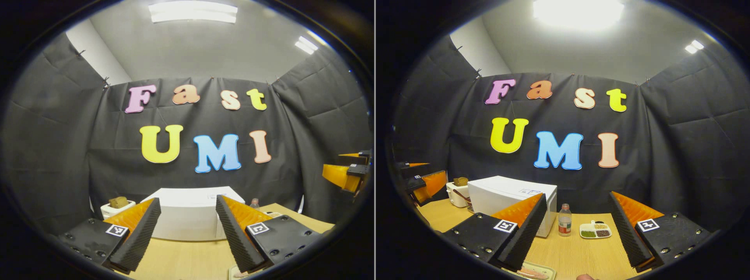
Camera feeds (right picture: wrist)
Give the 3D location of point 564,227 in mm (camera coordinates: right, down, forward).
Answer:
(-4, 450, 438)

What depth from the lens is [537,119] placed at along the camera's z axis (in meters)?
1.005

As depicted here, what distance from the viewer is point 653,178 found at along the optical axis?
2.277ft

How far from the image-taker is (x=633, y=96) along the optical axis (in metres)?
0.993

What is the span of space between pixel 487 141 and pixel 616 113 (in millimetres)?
1164

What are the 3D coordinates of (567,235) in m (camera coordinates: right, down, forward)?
(0.004, 0.528, 0.440)

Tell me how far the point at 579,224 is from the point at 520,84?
139.9 centimetres

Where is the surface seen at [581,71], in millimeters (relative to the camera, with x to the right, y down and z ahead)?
(340, -1644, 2256)

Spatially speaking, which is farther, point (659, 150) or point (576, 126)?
point (576, 126)

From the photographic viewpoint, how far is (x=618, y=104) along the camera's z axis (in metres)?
1.004

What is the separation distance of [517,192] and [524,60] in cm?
273.6

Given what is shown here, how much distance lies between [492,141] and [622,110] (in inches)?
45.80

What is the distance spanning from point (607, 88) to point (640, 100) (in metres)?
0.346

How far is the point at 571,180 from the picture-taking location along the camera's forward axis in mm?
899

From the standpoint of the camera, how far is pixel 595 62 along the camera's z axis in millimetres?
1968

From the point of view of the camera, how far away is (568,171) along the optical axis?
915 mm

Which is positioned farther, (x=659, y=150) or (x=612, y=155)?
(x=612, y=155)

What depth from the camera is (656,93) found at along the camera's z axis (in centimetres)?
73.0

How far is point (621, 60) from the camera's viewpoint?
1.740m

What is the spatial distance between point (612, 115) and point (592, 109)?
18.7cm
